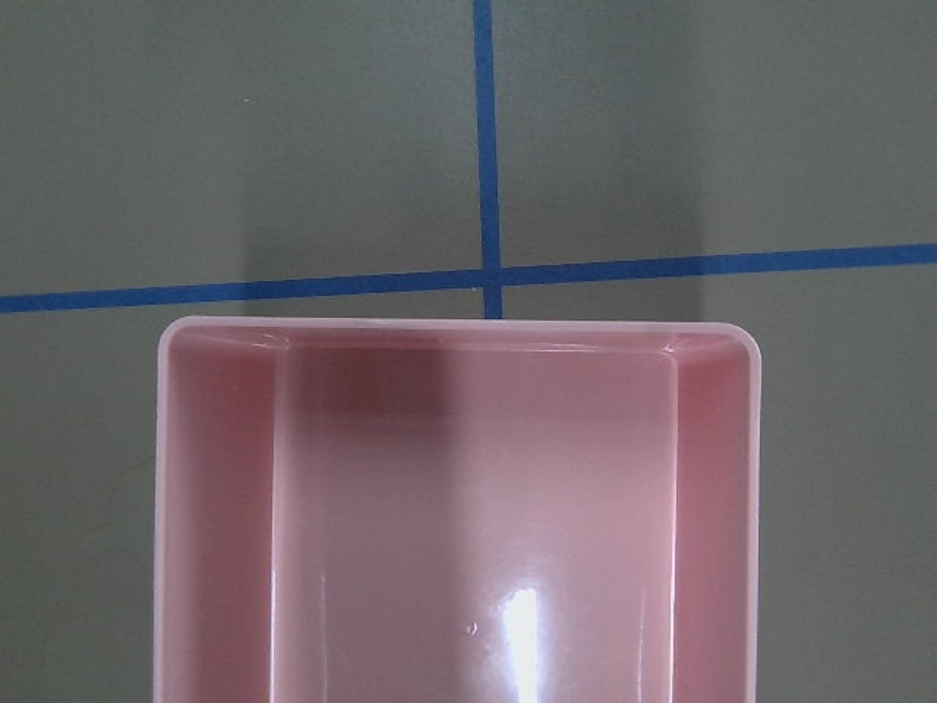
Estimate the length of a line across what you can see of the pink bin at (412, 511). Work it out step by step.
True size ≈ 24.7 cm
Opposite edges: (157, 510), (756, 510)
Size in pixels = 756 − 157 = 599 px
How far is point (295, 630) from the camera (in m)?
0.383
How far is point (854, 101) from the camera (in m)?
0.356
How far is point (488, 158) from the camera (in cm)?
37.6
